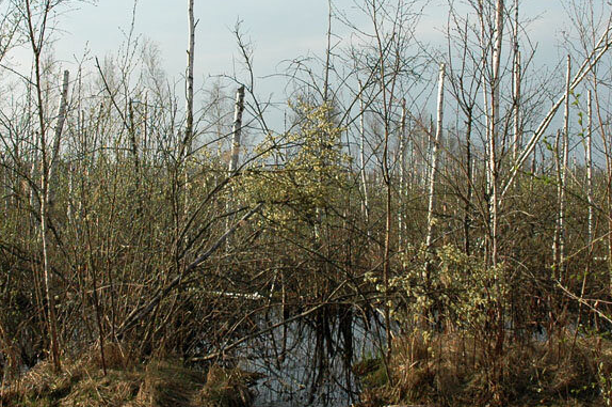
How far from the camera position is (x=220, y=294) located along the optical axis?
8.83 meters

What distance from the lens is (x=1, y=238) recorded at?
7905 millimetres

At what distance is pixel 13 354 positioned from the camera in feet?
25.2

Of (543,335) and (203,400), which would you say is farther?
(543,335)

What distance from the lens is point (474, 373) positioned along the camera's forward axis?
8155 mm

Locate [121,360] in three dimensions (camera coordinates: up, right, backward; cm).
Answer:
(-153, -181, -800)

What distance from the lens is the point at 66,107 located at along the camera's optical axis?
27.3 ft

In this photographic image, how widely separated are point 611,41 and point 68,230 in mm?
6122

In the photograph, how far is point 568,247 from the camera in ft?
37.1

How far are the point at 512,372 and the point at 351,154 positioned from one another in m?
2.68

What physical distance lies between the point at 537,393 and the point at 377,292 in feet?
5.99

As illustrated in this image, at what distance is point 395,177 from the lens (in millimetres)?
12557

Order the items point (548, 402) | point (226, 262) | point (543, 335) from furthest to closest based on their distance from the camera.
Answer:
point (543, 335) > point (226, 262) > point (548, 402)

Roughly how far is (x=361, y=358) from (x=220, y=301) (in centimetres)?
233

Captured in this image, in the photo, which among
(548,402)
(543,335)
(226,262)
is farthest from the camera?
(543,335)

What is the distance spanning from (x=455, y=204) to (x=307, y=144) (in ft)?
11.0

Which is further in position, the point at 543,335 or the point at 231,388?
the point at 543,335

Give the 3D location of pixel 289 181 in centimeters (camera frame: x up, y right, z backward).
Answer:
(23, -17, -832)

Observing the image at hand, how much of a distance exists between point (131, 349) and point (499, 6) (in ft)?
16.0

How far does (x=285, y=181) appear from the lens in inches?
328

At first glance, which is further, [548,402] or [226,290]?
[226,290]

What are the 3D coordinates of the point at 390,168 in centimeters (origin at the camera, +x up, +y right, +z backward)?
(47, 111, -1087)

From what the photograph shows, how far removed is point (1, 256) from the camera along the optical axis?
25.9 feet
